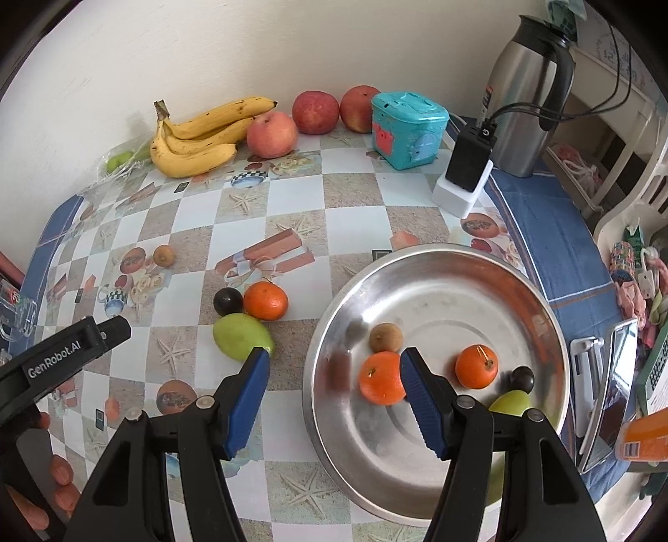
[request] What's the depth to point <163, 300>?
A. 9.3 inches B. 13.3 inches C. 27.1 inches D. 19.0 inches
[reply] A
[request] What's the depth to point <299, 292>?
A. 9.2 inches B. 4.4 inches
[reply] A
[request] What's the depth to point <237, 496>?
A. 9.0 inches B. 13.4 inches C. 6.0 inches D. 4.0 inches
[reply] C
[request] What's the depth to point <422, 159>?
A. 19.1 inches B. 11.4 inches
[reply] B
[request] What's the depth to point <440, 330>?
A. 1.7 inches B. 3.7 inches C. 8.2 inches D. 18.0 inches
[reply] C
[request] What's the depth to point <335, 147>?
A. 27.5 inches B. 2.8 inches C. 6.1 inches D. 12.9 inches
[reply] D
